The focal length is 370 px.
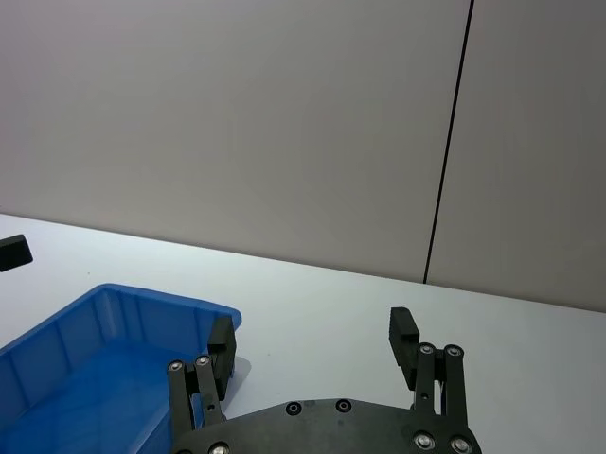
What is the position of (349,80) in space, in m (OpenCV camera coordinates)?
(0.066, -0.199, 0.503)

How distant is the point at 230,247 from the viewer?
66.0 cm

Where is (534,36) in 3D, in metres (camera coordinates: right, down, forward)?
(0.268, -0.220, 0.424)

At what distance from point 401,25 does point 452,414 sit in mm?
471

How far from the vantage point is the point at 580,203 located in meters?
0.472

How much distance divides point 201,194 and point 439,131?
1.276 feet

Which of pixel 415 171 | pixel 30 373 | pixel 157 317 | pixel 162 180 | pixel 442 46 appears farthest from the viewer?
pixel 162 180

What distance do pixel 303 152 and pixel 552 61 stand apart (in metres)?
0.326

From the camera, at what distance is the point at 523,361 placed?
41.9 centimetres

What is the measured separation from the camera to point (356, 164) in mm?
542

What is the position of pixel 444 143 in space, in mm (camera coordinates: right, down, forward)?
(191, -112, 496)

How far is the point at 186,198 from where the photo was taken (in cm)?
64.9

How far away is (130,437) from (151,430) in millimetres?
96

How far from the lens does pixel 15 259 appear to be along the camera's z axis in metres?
0.233

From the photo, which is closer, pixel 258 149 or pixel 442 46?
pixel 442 46

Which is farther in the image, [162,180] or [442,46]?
[162,180]

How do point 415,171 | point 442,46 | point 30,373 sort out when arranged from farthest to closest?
point 415,171 > point 442,46 > point 30,373

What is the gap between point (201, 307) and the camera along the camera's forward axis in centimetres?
38.7

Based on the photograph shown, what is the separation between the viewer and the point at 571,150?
45.4 cm

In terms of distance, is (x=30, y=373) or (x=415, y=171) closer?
(x=30, y=373)

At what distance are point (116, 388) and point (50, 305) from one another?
21.0 cm

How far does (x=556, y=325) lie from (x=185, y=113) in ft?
2.014

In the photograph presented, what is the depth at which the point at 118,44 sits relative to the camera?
58.1 centimetres
